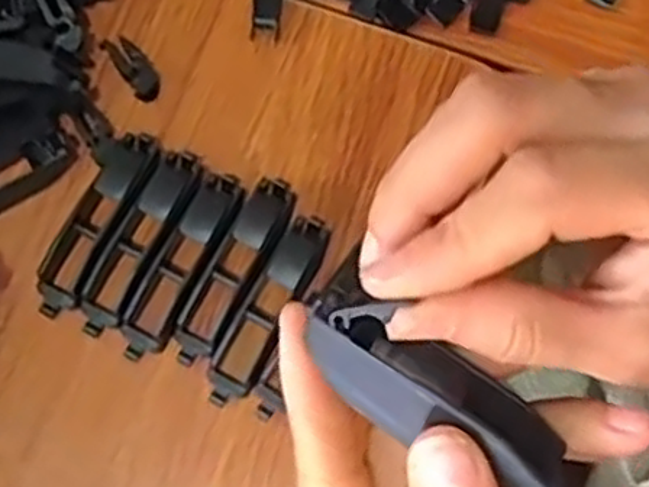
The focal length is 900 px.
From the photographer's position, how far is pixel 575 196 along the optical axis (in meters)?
0.177

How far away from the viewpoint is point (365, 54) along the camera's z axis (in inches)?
14.92

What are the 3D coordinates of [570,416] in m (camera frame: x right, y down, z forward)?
(0.058, 0.041, 0.213)

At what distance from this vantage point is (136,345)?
0.339 meters

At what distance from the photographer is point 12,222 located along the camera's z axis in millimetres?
357

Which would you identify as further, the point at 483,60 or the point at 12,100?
the point at 483,60

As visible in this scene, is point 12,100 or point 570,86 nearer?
point 570,86

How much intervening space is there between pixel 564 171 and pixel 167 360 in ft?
0.668

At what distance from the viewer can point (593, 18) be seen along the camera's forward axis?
0.387 m

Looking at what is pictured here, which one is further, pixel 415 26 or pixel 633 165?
pixel 415 26

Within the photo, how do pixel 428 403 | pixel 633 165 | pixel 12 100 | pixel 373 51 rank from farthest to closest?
pixel 373 51 → pixel 12 100 → pixel 428 403 → pixel 633 165

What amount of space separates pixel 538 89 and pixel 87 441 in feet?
0.748

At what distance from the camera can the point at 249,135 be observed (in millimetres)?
367

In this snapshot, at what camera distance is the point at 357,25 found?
381 mm

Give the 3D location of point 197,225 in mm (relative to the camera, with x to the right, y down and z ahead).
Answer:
(-48, -7, 341)

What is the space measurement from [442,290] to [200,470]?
0.585ft

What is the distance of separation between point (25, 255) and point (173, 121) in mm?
80

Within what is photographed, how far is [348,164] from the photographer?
36.6 cm

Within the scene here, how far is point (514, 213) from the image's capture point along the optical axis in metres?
0.179

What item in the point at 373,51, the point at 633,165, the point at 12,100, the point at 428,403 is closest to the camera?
the point at 633,165

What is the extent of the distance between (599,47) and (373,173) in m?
0.112

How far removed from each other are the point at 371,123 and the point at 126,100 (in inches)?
3.99

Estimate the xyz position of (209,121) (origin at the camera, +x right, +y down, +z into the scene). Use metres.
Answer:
(-0.047, -0.050, 0.367)
